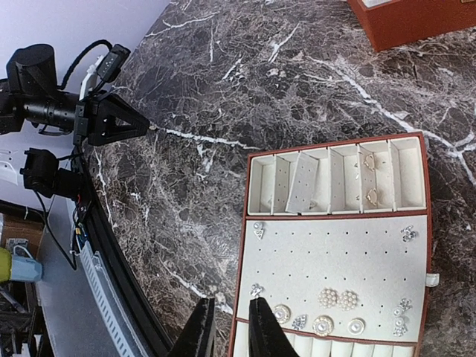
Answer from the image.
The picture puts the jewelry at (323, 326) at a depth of 0.153 m.
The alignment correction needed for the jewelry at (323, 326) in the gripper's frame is 0.065 m right and 0.073 m down.
